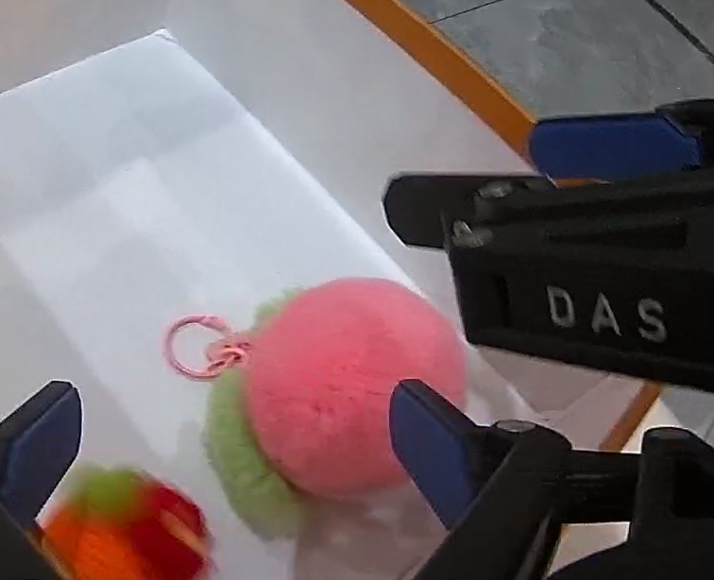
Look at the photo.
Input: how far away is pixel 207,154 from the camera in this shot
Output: 33.3 cm
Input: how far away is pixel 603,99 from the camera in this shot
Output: 125.5 cm
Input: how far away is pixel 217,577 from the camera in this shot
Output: 23.8 cm
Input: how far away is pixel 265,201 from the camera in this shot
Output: 33.1 cm
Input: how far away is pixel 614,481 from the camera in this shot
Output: 9.7 cm
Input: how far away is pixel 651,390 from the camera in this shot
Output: 20.9 cm
